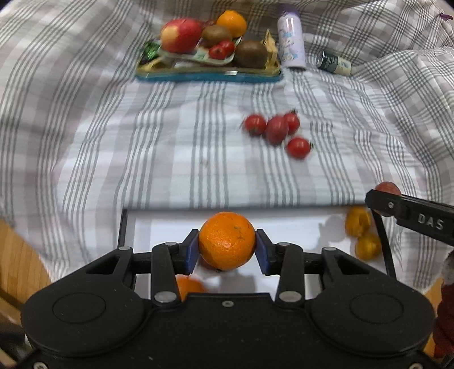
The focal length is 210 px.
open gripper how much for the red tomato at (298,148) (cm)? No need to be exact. 3
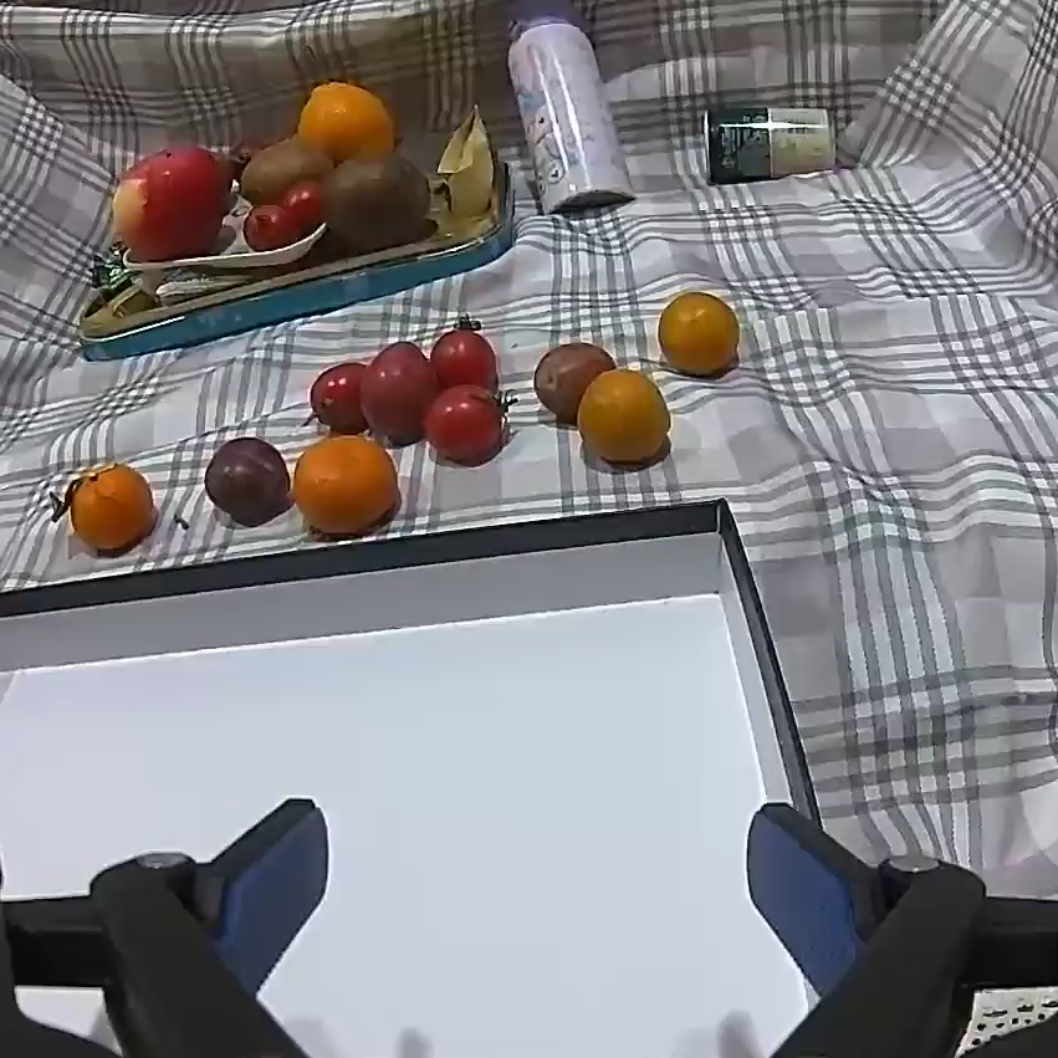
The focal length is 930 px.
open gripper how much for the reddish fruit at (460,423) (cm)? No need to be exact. 4
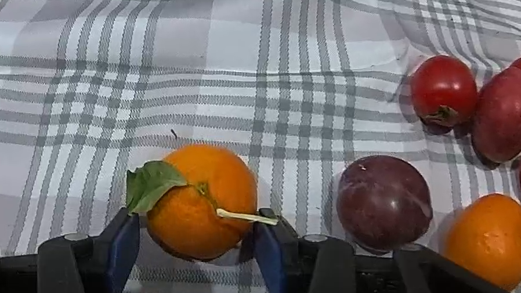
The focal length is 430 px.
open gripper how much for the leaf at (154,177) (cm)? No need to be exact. 2
